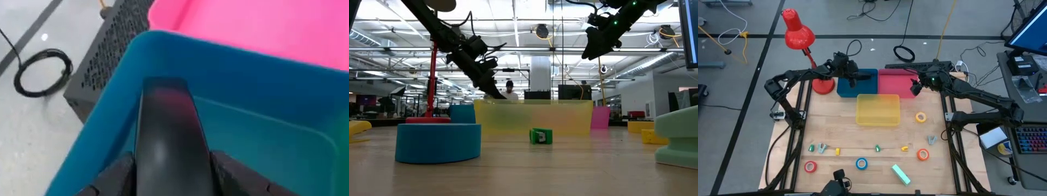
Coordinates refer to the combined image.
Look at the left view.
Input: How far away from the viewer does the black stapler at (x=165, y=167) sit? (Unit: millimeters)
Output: 92
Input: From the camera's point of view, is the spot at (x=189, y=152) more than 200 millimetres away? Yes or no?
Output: No.
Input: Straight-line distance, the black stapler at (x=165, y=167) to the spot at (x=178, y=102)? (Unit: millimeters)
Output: 44
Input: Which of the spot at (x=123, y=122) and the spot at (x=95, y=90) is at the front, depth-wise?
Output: spot at (x=123, y=122)
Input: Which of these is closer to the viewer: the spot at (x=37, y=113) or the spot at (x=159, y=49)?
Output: spot at (x=159, y=49)
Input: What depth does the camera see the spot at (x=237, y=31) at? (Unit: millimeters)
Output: 291
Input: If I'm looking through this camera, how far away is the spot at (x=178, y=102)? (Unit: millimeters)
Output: 129
